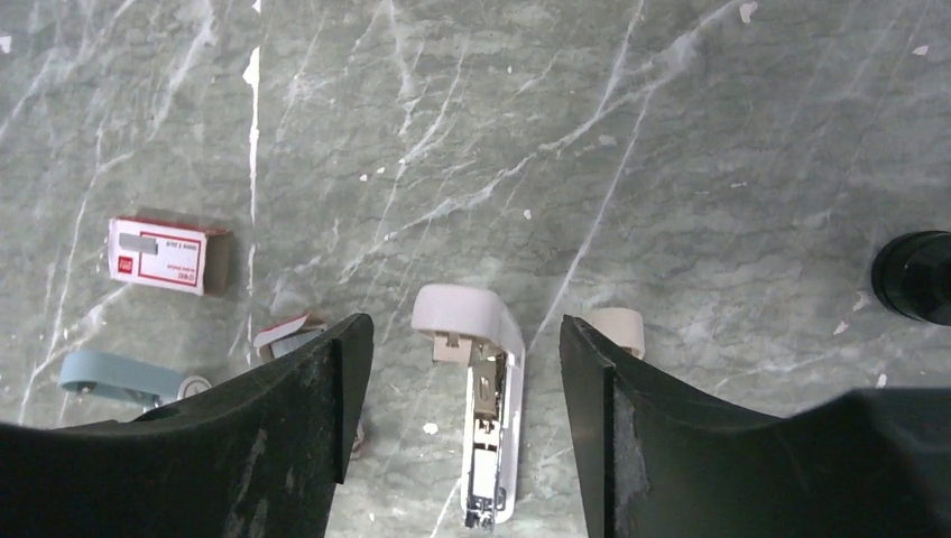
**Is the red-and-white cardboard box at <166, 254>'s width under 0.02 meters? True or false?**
False

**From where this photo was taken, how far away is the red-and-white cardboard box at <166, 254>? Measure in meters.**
Roughly 0.280 meters

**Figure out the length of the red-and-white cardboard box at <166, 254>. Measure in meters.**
Roughly 0.074 meters

